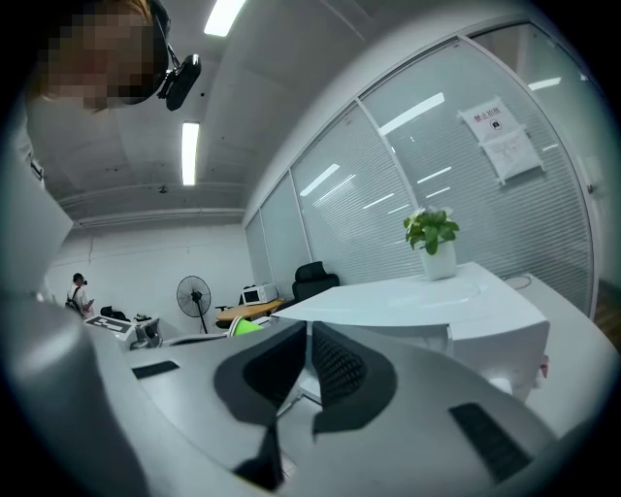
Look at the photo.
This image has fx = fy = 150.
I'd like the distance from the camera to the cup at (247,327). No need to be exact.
0.2 m
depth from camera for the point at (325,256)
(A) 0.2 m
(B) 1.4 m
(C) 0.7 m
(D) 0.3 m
B
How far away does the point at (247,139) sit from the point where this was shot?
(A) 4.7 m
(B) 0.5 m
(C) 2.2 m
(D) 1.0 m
C
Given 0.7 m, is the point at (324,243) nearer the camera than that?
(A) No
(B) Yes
A
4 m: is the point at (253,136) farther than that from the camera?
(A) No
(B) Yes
A
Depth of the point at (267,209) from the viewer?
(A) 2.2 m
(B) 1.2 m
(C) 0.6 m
A
